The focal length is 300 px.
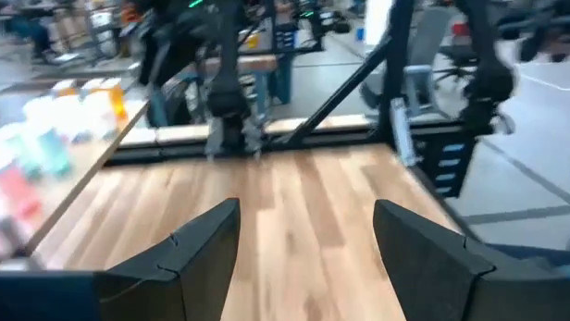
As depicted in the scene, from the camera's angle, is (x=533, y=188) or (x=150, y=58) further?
(x=533, y=188)

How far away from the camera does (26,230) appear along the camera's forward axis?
28.7 cm

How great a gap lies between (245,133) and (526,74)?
4.838m

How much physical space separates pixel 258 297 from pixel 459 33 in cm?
399.8

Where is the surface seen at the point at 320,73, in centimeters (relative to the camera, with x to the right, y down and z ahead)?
(48.7, -119.1, 410.8)

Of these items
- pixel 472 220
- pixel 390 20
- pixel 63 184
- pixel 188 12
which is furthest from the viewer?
pixel 472 220

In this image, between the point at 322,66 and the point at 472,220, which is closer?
the point at 472,220

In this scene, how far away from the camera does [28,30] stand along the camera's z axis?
4326 mm

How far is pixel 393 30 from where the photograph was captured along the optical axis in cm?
58.6

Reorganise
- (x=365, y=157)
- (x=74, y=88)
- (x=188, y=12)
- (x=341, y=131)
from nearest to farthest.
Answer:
(x=188, y=12)
(x=74, y=88)
(x=365, y=157)
(x=341, y=131)

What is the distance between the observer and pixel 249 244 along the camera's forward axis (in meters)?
0.456

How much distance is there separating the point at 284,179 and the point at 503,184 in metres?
1.982

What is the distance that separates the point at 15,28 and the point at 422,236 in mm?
6051

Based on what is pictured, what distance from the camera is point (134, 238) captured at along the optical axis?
0.476m

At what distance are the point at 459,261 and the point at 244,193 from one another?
1.705 ft

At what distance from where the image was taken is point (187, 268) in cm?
6.0

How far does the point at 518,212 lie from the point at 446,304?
83.83 inches

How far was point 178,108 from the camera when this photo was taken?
2071 millimetres

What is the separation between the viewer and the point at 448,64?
361.6 centimetres

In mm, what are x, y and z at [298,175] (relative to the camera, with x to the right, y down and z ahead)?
(27, 30, 618)

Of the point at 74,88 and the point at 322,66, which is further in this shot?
the point at 322,66

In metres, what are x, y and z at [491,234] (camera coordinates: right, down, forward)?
(1.097, 0.393, 1.569)

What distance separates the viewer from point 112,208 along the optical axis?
54.0cm
